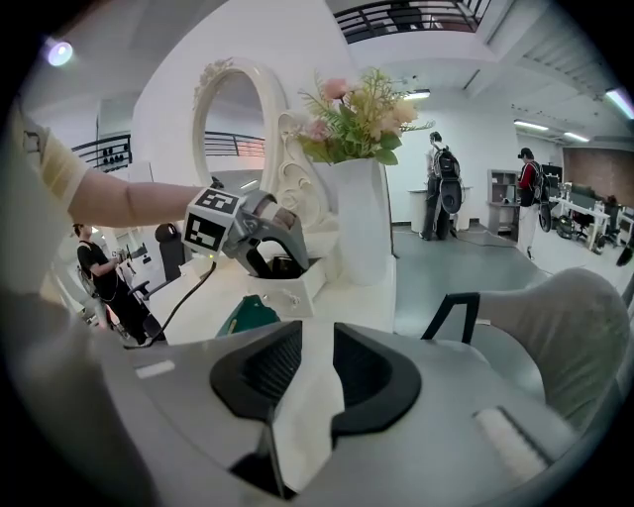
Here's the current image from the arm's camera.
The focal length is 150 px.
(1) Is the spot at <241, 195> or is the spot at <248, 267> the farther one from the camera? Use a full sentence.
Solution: Of the pair the spot at <241, 195> and the spot at <248, 267>, the one farther out is the spot at <248, 267>.
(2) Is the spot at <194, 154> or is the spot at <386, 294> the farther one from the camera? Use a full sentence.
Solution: Of the pair the spot at <194, 154> and the spot at <386, 294>, the one farther out is the spot at <194, 154>.
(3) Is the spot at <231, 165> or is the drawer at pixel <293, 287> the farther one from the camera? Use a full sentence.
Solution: Of the pair the spot at <231, 165> and the drawer at pixel <293, 287>, the one farther out is the spot at <231, 165>.
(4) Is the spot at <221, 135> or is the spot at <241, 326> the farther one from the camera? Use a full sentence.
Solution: Of the pair the spot at <221, 135> and the spot at <241, 326>, the one farther out is the spot at <221, 135>.
